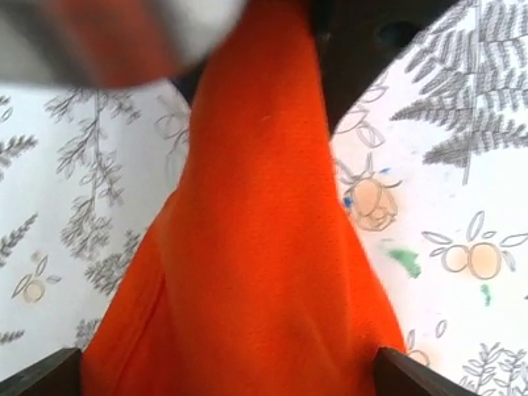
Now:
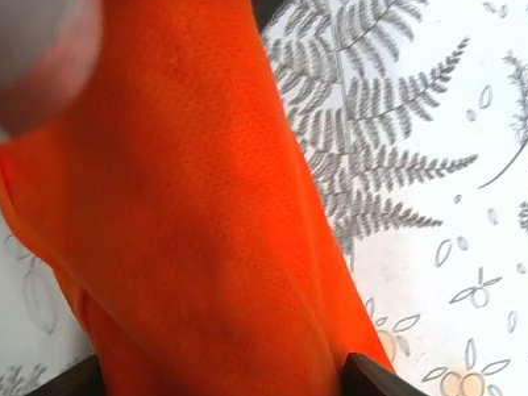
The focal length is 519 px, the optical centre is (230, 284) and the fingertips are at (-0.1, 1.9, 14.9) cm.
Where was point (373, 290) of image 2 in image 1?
[484, 203]
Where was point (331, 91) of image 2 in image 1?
[466, 14]
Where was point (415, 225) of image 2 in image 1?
out of view
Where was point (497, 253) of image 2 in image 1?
out of view
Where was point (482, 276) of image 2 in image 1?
out of view
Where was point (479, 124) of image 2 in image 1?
out of view
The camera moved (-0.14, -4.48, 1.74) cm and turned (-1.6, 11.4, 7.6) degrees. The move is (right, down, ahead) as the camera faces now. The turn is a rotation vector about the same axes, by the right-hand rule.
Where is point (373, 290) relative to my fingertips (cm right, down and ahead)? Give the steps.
In image 1: (484, 203)
Lens distortion: small
With the camera's turn undone = (484, 203) rotated by (1.6, -11.4, -7.6) degrees = (355, 170)
Parallax in y = 170 - 290 = -120 px
Pixels from centre = 170 - 284 = -114 px
Depth = (focal length * move down - pixels from centre * move ahead) / parallax = (519 * (-4.48) - (-114) * 1.74) / (-120) = (-2325.12 - (-198.36)) / (-120) = -2126.76 / (-120) = 17.7 cm
Right of the camera = (x - centre x) * depth / focal length = (373 - 230) * 17.7 / 519 = 4.9 cm
Down from the camera = (y - centre y) * depth / focal length = (290 - 284) * 17.7 / 519 = 0.2 cm
From the fingertips = (right, down, depth) - fingertips = (4.9, 0.2, 17.7) - (-0.1, 1.9, 14.9) = (5.0, -1.7, 2.8) cm
Between the fingers? no
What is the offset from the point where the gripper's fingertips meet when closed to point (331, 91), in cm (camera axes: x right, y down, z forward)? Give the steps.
In image 1: (466, 14)
Lens distortion: small
With the camera's turn undone = (466, 14) rotated by (1.6, -11.4, -7.6) degrees = (317, -9)
Parallax in y = -9 - 91 = -100 px
Pixels from centre = -9 - 284 = -293 px
Depth = (focal length * move down - pixels from centre * move ahead) / parallax = (519 * (-4.48) - (-293) * 1.74) / (-100) = (-2325.12 - (-509.82)) / (-100) = -1815.3 / (-100) = 18.2 cm
Right of the camera = (x - centre x) * depth / focal length = (331 - 230) * 18.2 / 519 = 3.5 cm
Down from the camera = (y - centre y) * depth / focal length = (91 - 284) * 18.2 / 519 = -6.8 cm
From the fingertips = (right, down, depth) - fingertips = (3.5, -6.8, 18.2) - (-0.1, 1.9, 14.9) = (3.6, -8.7, 3.3) cm
Between the fingers? no
